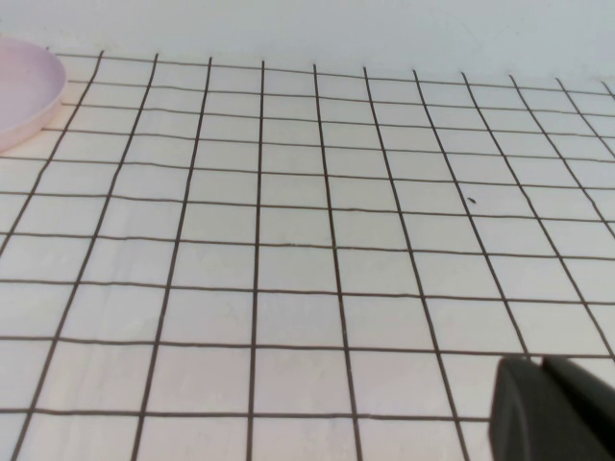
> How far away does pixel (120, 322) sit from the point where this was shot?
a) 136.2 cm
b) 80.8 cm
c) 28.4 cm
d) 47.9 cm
c
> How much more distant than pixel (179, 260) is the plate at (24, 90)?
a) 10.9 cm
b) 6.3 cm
a
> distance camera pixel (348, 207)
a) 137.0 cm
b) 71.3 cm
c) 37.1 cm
c
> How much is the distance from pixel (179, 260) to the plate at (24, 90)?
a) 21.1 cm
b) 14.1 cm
a
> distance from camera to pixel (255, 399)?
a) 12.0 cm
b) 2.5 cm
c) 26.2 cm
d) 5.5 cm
c
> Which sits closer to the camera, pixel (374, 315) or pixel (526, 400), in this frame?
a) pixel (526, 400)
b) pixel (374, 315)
a
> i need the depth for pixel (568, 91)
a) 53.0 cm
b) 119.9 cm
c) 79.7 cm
a
